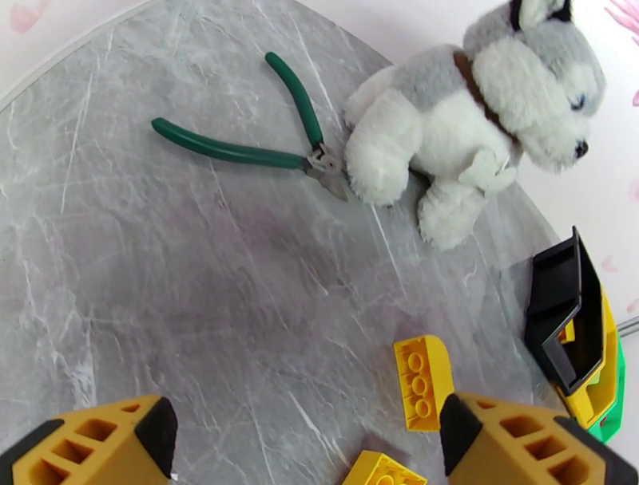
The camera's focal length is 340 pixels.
Q: If this photo were cropped to just its left half, would most of the yellow lego seen at column 424, row 369 survive the crop?
A: no
Q: Camera's-eye view: which sideways move, right or left, would risk hitting the fluffy husky plush?
A: right
Q: If this photo were cut into a left photo and a right photo, which one, right or left, would the fluffy husky plush mostly be missing from?
A: left
Q: When a scanner sweeps this picture from top to bottom, does it reach the fluffy husky plush earlier than the yellow lego seen at column 424, row 369?
A: yes
Q: If you rotated this photo by 180 degrees, would the yellow lego seen at column 424, row 369 be the higher of the two, compared with the fluffy husky plush?
A: yes
